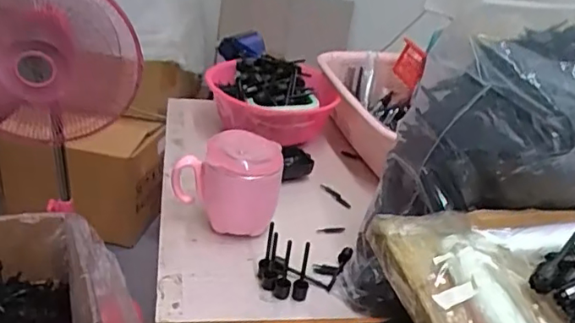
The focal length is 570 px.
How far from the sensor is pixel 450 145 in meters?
0.444

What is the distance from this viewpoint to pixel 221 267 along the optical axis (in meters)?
0.569

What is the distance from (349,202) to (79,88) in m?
0.572

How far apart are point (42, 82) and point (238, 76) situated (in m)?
0.402

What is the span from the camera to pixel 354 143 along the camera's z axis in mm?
807

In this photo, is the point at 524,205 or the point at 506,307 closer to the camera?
the point at 506,307

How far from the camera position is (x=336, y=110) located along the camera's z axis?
0.775 m

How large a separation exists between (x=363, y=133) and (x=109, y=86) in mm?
476

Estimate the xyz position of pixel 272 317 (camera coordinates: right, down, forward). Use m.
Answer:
(-0.013, 0.141, 0.510)

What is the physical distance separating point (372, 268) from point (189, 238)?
7.80 inches

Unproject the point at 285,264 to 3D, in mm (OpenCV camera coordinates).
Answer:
(-2, 98, 543)

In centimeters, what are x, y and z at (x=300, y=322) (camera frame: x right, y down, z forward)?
(1.2, 14.3, 50.1)

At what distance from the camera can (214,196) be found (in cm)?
58.0

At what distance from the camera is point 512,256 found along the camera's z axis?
0.372 m

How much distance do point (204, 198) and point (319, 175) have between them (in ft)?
0.612

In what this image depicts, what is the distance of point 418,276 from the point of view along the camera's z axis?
0.363 meters

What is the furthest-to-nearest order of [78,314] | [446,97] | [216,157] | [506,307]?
[78,314] → [216,157] → [446,97] → [506,307]

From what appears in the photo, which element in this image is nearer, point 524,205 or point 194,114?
point 524,205

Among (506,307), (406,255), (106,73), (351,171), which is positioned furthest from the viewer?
(106,73)

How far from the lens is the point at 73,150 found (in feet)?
5.162

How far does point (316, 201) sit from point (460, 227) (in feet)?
1.003

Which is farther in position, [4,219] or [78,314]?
[4,219]

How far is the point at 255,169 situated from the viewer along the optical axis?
0.564 meters
